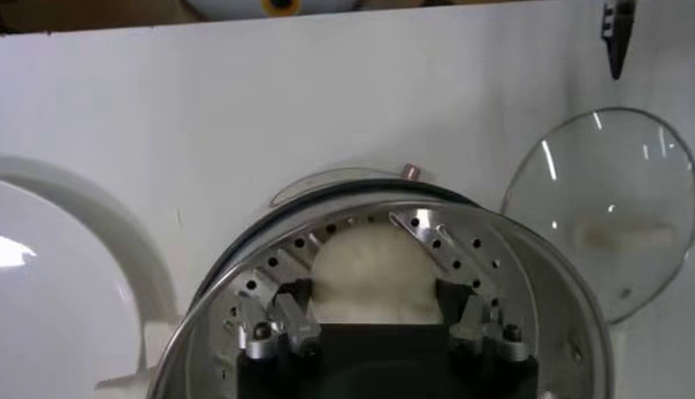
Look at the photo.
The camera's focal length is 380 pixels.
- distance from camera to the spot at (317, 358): 15 centimetres
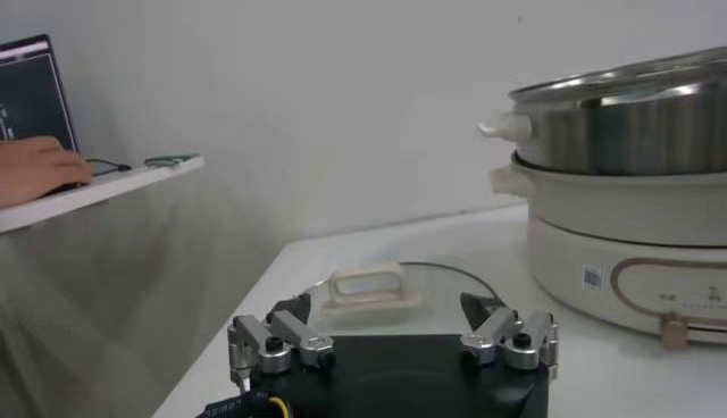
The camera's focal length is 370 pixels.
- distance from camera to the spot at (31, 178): 41 centimetres
